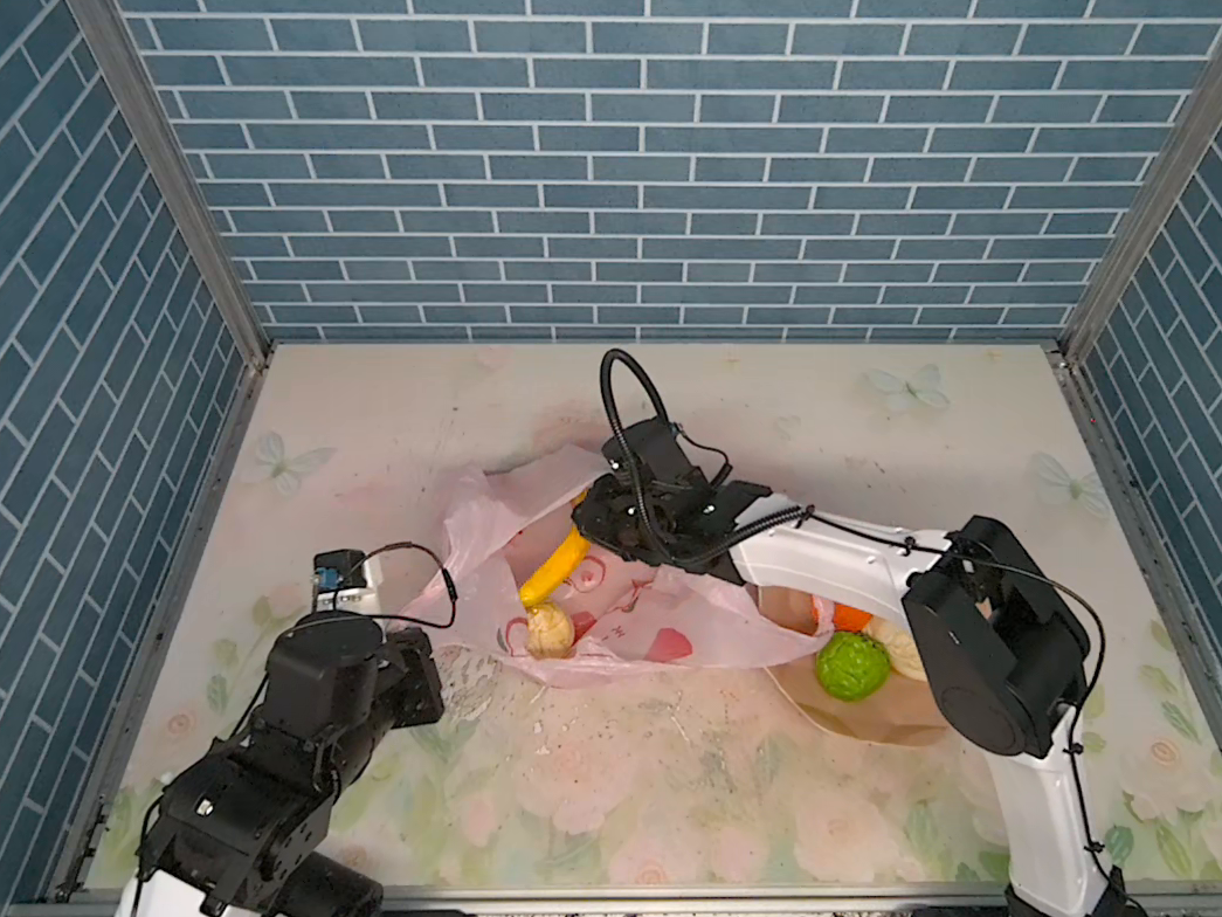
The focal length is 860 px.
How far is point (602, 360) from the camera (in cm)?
76.4
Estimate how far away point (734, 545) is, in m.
0.672
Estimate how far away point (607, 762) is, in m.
0.869
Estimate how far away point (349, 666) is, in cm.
54.7
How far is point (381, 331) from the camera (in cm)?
126.1
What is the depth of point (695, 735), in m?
0.886
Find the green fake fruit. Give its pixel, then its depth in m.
(853, 667), 0.861 m
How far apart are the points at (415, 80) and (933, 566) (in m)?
0.764
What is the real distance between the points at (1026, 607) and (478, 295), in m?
0.858
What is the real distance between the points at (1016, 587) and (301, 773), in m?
0.471
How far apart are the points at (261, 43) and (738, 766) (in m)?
0.911
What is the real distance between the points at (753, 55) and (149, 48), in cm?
65.6
